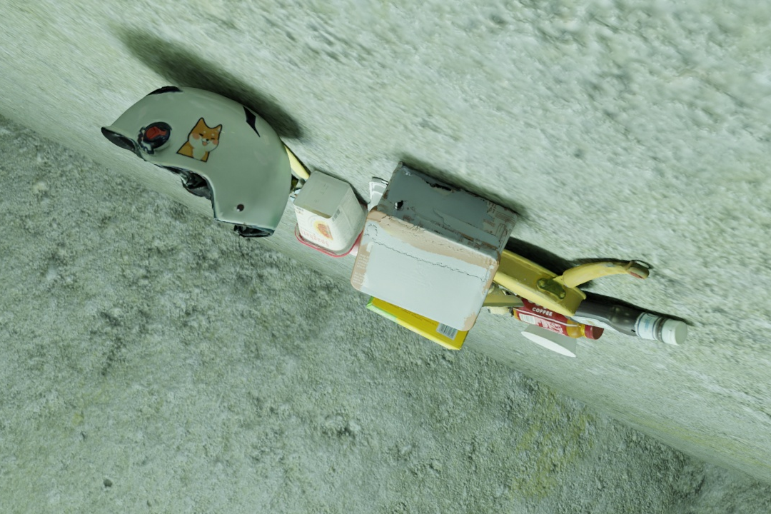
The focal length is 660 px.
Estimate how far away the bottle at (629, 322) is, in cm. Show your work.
Edges: (578, 305), (687, 334)
True span: about 17.4 cm
Span in pixels = sqrt((687 - 578)^2 + (334 - 305)^2) = 113 px
Distance = focal length * true span / span in pixels = 660 * 17.4 / 113 = 101.6 cm
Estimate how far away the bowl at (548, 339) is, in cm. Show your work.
Edges: (521, 331), (575, 349)
True span: about 11.7 cm
Span in pixels = sqrt((575 - 521)^2 + (349 - 331)^2) = 57 px
Distance = focal length * true span / span in pixels = 660 * 11.7 / 57 = 135.5 cm
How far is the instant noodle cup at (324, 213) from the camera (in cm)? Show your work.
Edges: (296, 196), (361, 231)
True span: about 13.0 cm
Span in pixels = sqrt((361 - 296)^2 + (231 - 196)^2) = 74 px
Distance = focal length * true span / span in pixels = 660 * 13.0 / 74 = 115.9 cm
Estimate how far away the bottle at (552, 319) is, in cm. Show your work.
Edges: (514, 307), (597, 339)
True span: about 16.4 cm
Span in pixels = sqrt((597 - 514)^2 + (339 - 307)^2) = 89 px
Distance = focal length * true span / span in pixels = 660 * 16.4 / 89 = 121.6 cm
